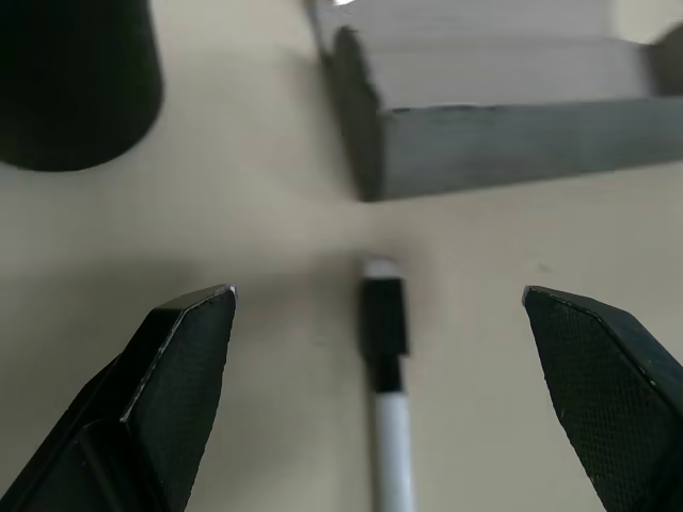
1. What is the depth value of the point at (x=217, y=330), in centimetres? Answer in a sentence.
Along the camera's viewing axis, the point at (x=217, y=330) is 9 centimetres out.
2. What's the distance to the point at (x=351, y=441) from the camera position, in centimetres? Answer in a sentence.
The distance between the lens and the point at (x=351, y=441) is 12 centimetres.
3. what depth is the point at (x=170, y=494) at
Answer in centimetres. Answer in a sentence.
In this image, the depth of the point at (x=170, y=494) is roughly 7 centimetres.
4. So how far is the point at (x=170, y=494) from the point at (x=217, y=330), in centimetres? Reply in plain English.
Straight-line distance, the point at (x=170, y=494) to the point at (x=217, y=330): 3 centimetres.
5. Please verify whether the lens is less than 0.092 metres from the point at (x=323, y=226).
No
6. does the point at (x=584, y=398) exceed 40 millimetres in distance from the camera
Yes
